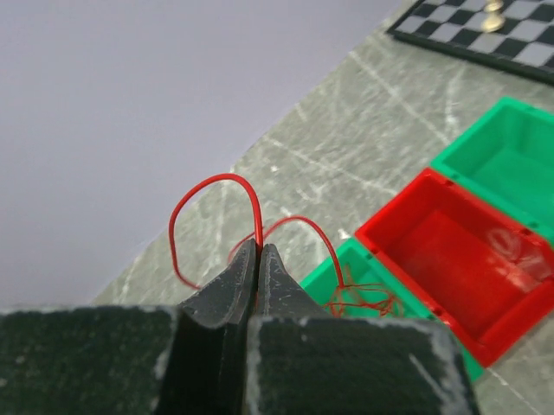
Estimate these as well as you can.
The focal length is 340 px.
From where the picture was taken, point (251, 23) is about 54.1 cm away.
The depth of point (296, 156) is 60.7 cm.
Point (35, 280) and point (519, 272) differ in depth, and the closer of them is point (519, 272).
